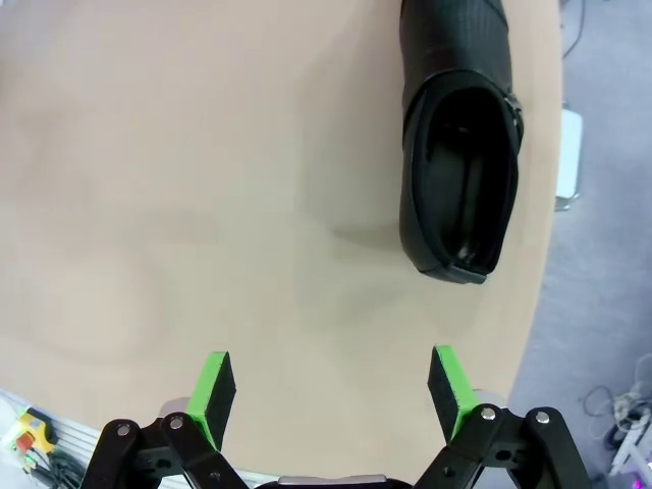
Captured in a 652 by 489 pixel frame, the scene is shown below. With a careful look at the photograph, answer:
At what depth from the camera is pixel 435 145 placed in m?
0.204

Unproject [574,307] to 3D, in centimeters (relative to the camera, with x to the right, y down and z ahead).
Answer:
(95.7, 21.2, 119.2)

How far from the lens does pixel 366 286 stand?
310mm

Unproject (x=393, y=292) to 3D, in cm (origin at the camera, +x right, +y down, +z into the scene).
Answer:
(5.8, 3.5, 30.9)

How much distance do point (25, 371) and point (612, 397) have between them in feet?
6.844

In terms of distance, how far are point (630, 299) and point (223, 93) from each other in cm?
165.6

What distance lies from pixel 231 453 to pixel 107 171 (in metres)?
0.338

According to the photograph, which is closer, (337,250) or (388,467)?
(337,250)

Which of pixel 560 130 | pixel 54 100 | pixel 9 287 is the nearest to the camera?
pixel 560 130

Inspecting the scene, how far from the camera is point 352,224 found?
0.976 ft

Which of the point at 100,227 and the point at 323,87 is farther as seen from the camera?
the point at 100,227

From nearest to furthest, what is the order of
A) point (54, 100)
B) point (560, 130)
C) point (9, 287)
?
point (560, 130) → point (54, 100) → point (9, 287)

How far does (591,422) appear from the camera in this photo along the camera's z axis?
132.4 centimetres

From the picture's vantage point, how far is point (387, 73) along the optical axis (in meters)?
0.263

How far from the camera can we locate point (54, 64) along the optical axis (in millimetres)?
279

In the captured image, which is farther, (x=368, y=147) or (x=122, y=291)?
(x=122, y=291)

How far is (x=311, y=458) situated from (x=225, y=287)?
0.716ft

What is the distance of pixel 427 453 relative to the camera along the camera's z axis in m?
0.355

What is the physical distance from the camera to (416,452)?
0.356 metres

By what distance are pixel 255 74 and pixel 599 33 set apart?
1.466 meters

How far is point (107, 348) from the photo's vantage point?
0.360 meters

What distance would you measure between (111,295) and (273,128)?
23.8 cm

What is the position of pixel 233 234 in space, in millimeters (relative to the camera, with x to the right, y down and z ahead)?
(-78, -15, 309)
